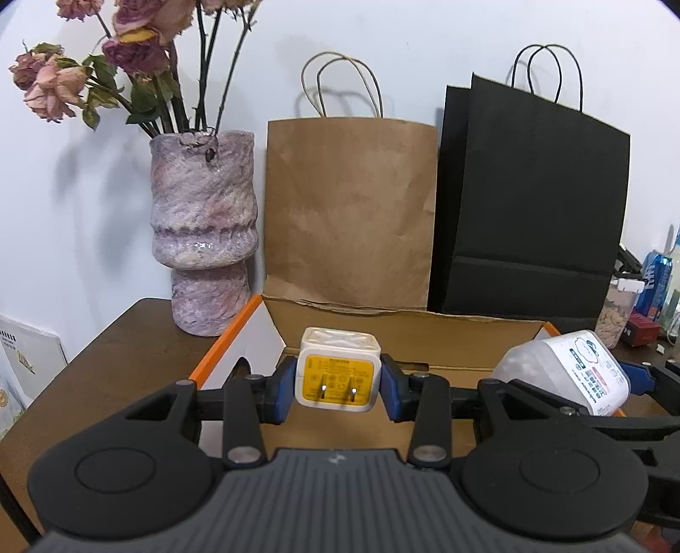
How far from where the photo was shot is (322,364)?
13.6cm

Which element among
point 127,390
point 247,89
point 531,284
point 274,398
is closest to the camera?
point 274,398

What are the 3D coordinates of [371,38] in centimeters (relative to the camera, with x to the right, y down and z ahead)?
(4.4, -32.5, 32.6)

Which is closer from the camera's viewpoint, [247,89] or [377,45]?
[377,45]

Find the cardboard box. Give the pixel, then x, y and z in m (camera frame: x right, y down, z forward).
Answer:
(425,336), at (0.094, 0.057, 0.331)

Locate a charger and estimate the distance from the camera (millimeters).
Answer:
(338, 374), 136 millimeters

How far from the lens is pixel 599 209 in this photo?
0.286 m

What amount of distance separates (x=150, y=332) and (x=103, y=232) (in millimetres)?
237

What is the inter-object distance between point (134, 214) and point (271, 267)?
259 mm

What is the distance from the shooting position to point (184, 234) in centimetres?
30.5

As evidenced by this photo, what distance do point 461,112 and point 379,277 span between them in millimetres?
213

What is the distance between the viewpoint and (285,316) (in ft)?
1.104

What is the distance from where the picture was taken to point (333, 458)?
59 millimetres

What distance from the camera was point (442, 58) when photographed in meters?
0.331

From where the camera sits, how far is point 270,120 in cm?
35.0

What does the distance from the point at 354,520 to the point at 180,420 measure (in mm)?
53

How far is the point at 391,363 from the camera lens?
0.437 ft

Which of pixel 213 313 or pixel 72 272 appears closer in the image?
pixel 213 313

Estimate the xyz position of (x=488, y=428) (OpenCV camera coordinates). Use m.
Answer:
(0.041, 0.040, 0.074)
